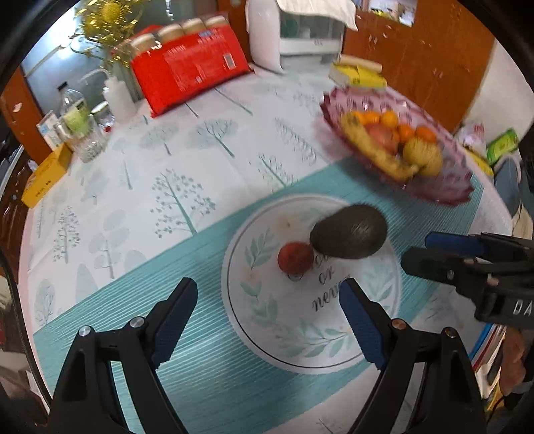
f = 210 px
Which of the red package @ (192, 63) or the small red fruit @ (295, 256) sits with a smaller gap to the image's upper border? the red package
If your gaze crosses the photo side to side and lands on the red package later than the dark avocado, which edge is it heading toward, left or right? left
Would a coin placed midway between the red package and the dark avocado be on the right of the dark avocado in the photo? no
